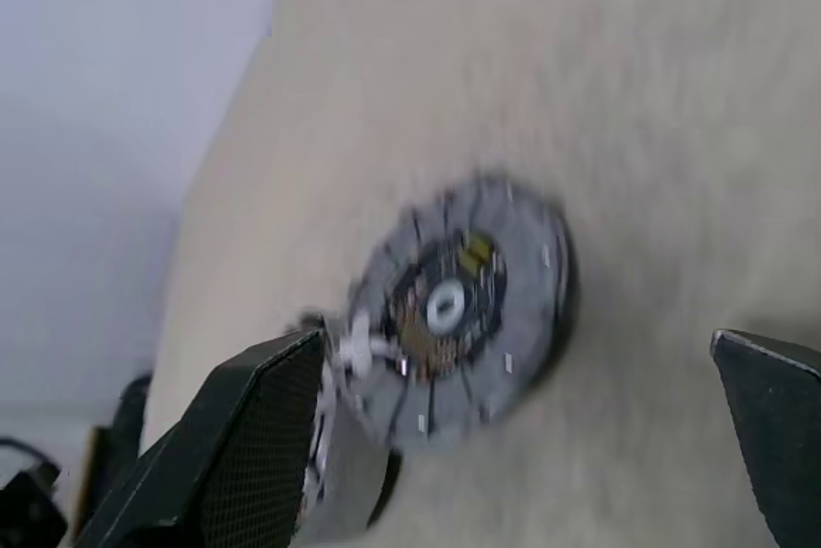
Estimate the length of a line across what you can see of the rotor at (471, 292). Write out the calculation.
Physical size ≈ 8.5 cm
Edges: (368, 431), (542, 199)
Size in pixels = √((542 - 368)² + (431 - 199)²) = 290 px
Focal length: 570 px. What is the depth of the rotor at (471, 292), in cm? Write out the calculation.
Depth = focal length × physical size / size in pixels = 570 × 8.5 / 290 = 16.7 cm
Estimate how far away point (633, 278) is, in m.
0.13
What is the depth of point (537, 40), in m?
0.19
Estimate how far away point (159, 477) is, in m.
0.06
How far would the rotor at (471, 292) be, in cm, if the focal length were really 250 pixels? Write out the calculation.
Depth = focal length × physical size / size in pixels = 250 × 8.5 / 290 = 7.3 cm
